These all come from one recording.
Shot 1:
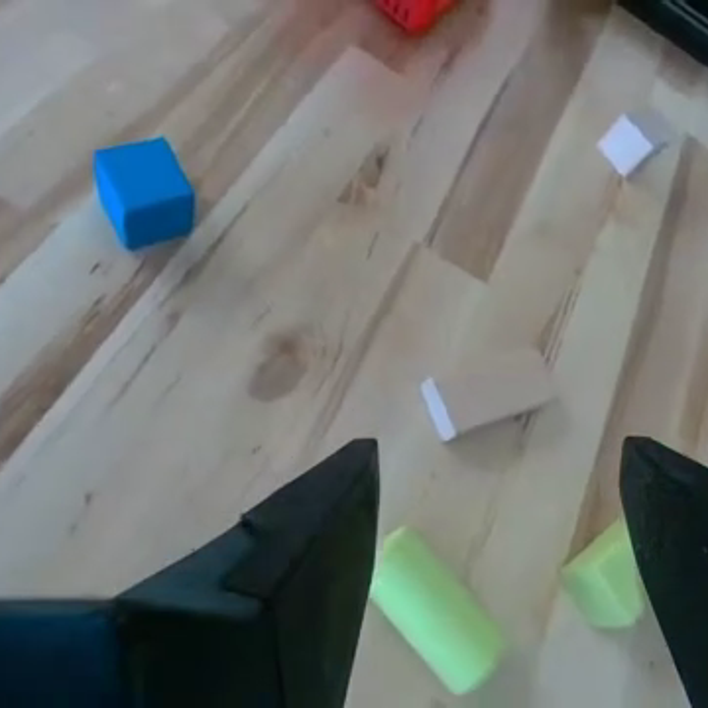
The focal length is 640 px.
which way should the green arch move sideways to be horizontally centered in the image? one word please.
left
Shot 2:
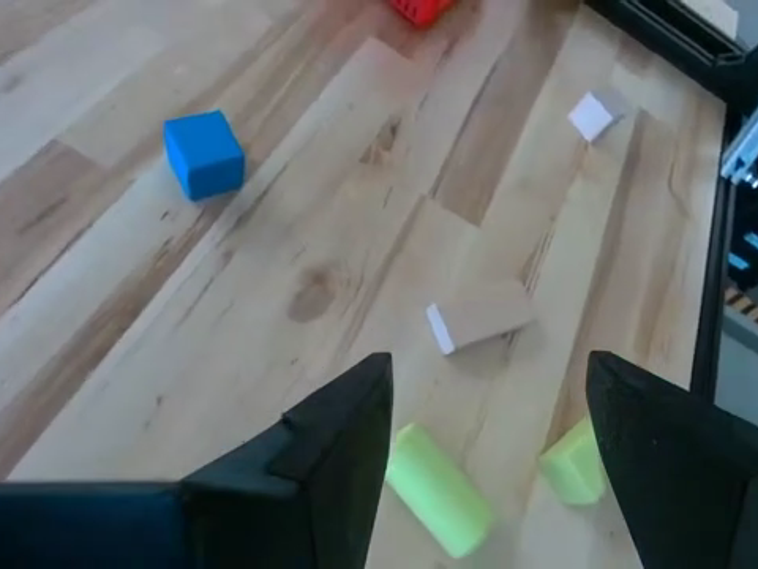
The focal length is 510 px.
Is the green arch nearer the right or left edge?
right
